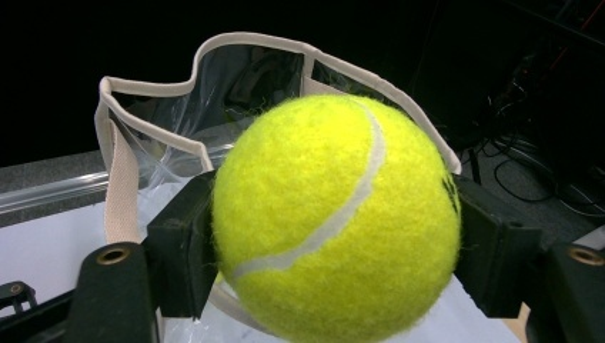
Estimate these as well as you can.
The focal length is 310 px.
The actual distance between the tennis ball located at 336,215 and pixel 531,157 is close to 1.956 m.
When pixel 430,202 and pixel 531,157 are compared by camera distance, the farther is pixel 531,157.
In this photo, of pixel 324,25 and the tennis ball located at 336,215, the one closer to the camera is the tennis ball located at 336,215.
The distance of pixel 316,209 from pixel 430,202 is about 0.026 m.
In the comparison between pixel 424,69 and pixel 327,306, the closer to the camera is pixel 327,306.
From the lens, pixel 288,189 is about 0.065 m away.
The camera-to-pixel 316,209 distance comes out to 0.062 m.
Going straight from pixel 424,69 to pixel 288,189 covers 1.424 m.
